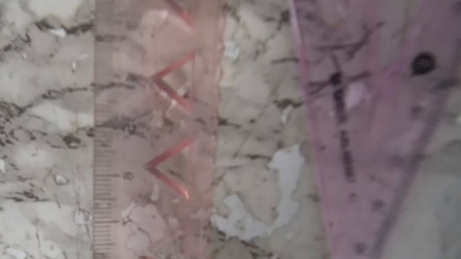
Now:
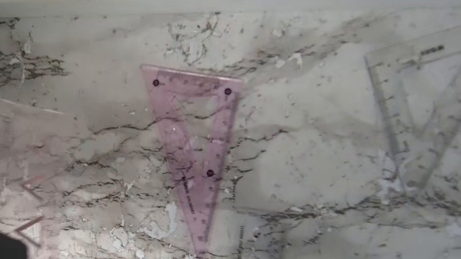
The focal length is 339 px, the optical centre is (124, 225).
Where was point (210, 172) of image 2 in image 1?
[424, 61]
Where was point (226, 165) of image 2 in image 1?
out of view
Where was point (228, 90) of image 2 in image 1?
out of view
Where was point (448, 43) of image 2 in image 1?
out of view
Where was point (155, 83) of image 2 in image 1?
out of view
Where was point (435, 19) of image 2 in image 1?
out of view
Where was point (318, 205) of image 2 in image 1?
out of view
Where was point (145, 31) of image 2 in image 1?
out of view
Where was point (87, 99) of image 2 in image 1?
out of view
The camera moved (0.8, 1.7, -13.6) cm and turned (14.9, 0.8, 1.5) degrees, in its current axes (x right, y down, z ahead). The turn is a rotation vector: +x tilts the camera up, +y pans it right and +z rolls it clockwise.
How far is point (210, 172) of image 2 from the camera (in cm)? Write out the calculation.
In image 1: (424, 61)
Lens distortion: small, but non-square pixels can throw off triangulation
Estimated depth ≈ 21.5 cm
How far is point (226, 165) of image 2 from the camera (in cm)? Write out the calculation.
In image 1: out of view, so can't triangulate
Estimated depth ≈ 21.4 cm
